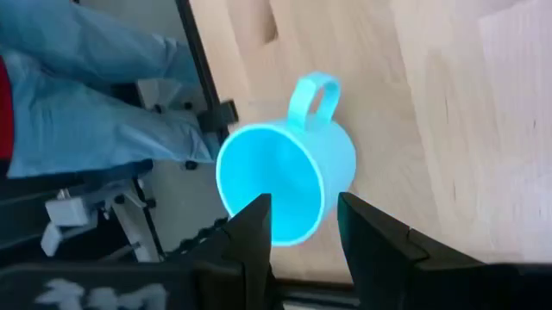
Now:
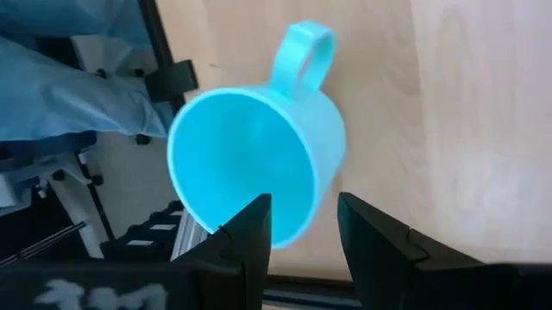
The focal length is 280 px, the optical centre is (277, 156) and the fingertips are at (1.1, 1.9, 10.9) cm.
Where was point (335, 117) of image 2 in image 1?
[345, 141]
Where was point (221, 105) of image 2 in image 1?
[253, 138]
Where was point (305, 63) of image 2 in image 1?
[311, 105]
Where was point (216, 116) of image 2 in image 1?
[250, 144]
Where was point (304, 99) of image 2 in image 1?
[316, 130]
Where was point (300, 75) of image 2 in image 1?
[309, 114]
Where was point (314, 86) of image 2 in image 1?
[327, 118]
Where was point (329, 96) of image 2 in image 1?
[341, 123]
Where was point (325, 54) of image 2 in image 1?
[332, 96]
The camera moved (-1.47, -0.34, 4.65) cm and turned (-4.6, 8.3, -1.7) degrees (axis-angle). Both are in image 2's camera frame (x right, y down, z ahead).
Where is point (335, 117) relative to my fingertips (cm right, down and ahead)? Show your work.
Same point in image 1: (345, 141)
Lens distortion: small
Corrected for the turn = (345, 141) rotated by (4.6, -8.3, 1.7) degrees = (304, 120)
Parallax in x = 304 - 335 = -31 px
Pixels from centre = 304 - 277 = 27 px
Depth = (focal length × move right - pixels from centre × move ahead) / parallax = (280 × (-1.47) - 27 × 4.65) / (-31) = (-411.6 - 125.55) / (-31) = -537.15 / (-31) = 17.3 cm
Right of the camera = (x - centre x) × depth / focal length = (335 - 277) × 17.3 / 280 = 3.6 cm
Down from the camera = (y - centre y) × depth / focal length = (117 - 156) × 17.3 / 280 = -2.4 cm
From the fingertips = (right, down, depth) - fingertips = (3.6, -2.4, 17.3) - (1.1, 1.9, 10.9) = (2.5, -4.3, 6.4) cm
Between the fingers? no
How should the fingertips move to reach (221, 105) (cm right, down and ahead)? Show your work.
Same point in image 1: (253, 138)
Lens distortion: small
Corrected for the turn = (253, 138) rotated by (4.6, -8.3, 1.7) degrees = (212, 113)
Parallax in x = 212 - 221 = -9 px, too small to triangulate
Depth ≈ 14.5 cm
Right of the camera = (x - centre x) × depth / focal length = (221 - 277) × 14.5 / 280 = -2.9 cm
Down from the camera = (y - centre y) × depth / focal length = (105 - 156) × 14.5 / 280 = -2.6 cm
From the fingertips = (right, down, depth) - fingertips = (-2.9, -2.6, 14.5) - (1.1, 1.9, 10.9) = (-4.0, -4.5, 3.6) cm
Between the fingers? no
